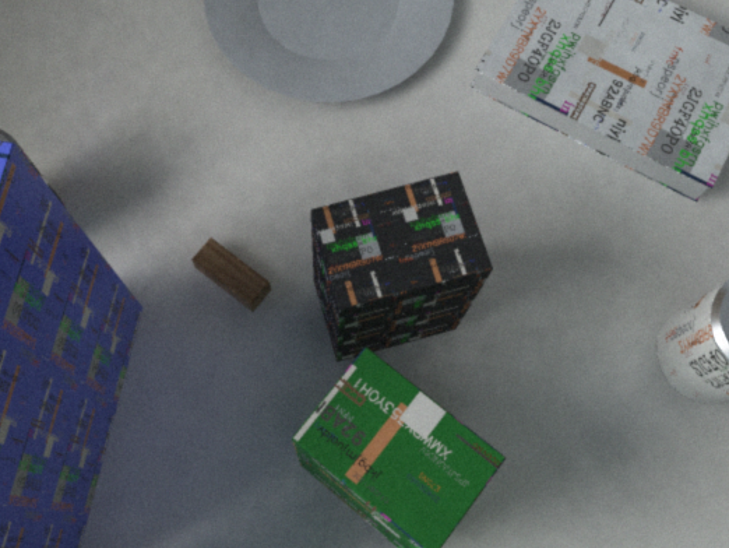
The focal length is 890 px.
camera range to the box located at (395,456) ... 48.8 centimeters
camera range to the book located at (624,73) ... 73.6 centimeters
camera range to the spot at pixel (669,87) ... 73.4 centimeters
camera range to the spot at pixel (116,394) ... 66.4 centimeters
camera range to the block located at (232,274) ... 68.1 centimeters
